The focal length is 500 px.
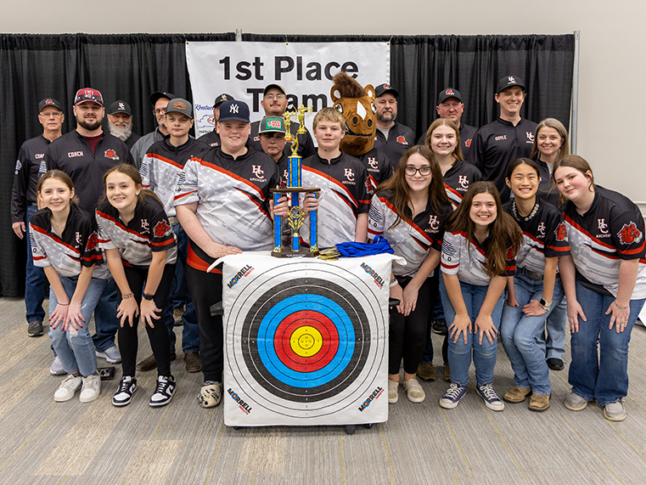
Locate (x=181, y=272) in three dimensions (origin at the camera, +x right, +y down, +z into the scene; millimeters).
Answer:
(-937, 197, 3296)

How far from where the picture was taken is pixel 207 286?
2.25 metres

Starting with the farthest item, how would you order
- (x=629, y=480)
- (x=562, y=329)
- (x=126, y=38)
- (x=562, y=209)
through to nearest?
(x=126, y=38), (x=562, y=329), (x=562, y=209), (x=629, y=480)

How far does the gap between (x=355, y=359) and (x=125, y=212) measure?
3.97 ft

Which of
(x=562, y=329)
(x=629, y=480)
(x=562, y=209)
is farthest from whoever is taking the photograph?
(x=562, y=329)

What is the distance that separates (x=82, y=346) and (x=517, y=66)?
353 centimetres

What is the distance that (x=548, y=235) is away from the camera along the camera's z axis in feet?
7.08

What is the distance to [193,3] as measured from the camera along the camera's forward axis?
13.1 feet

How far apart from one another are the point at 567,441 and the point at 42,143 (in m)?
3.53

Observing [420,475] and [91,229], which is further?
[91,229]

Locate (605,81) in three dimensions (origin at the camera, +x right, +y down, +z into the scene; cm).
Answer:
(233, -133, 408)

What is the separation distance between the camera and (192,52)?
380 centimetres

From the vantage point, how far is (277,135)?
9.00ft

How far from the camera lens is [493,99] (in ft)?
12.7

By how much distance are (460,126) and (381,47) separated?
1003mm

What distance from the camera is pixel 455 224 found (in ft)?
7.01

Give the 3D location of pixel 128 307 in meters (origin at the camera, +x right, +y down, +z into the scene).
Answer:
(-0.90, 0.30, 2.32)

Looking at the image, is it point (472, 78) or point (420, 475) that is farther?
point (472, 78)

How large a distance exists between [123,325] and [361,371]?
3.73ft

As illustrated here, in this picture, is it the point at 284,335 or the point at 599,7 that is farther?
the point at 599,7

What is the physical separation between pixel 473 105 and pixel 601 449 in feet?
8.93

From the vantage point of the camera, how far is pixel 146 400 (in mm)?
2354

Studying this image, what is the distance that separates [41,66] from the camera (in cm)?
388
